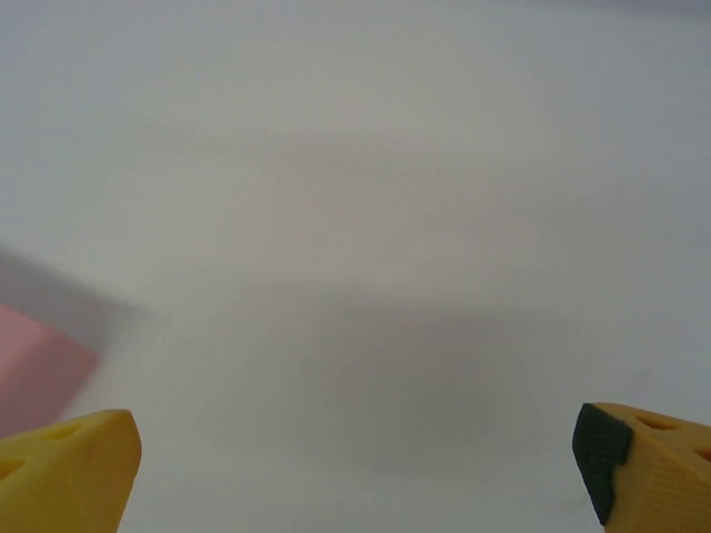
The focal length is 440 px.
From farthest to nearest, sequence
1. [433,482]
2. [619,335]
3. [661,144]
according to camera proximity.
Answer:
1. [661,144]
2. [619,335]
3. [433,482]

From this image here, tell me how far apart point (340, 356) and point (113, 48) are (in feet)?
0.989

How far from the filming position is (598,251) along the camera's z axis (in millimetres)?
254

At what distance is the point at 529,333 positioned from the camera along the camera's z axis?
0.741 feet

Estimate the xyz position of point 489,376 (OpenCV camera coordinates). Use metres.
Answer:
(0.065, 0.055, 0.213)

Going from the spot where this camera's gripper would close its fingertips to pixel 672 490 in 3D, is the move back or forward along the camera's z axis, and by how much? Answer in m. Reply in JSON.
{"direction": "back", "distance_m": 0.026}

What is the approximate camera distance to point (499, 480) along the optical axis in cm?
19.0

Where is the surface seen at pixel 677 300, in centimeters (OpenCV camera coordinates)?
(17.8, 1.9, 23.9)

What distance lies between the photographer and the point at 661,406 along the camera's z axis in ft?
0.686

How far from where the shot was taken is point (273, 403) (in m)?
0.202

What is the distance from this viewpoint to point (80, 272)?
0.762 ft

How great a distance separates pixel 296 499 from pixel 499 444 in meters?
0.094

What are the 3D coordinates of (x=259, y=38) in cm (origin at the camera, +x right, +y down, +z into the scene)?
(-7.8, -18.2, 34.5)

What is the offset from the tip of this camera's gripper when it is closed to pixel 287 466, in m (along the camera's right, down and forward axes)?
(-0.032, 0.052, 0.095)

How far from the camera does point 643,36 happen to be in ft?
1.217

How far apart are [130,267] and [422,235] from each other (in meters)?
0.164

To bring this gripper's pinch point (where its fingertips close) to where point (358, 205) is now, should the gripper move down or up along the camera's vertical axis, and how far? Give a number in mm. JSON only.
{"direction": "up", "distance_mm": 72}

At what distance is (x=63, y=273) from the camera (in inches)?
9.11

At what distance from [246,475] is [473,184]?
8.17 inches

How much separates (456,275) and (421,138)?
108 millimetres

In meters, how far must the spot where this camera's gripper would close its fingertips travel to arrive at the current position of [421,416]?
0.118

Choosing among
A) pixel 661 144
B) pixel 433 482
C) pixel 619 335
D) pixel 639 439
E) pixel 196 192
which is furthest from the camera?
pixel 661 144

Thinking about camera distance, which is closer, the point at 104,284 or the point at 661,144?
the point at 104,284

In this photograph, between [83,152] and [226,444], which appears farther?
[83,152]

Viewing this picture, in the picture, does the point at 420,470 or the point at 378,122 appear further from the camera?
the point at 378,122

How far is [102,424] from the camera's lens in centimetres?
8.2

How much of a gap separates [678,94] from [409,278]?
0.902 feet
